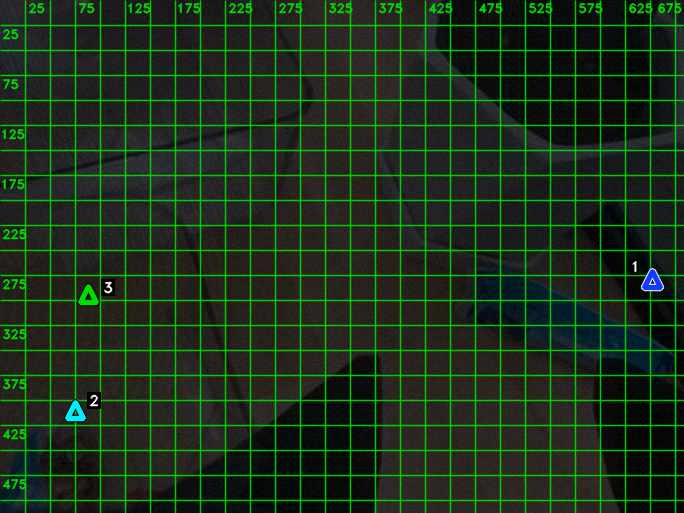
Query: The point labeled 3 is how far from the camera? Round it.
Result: about 35 centimeters
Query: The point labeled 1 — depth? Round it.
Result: about 37 centimeters
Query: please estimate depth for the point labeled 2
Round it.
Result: about 32 centimeters
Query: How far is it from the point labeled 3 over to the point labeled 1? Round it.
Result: about 33 centimeters
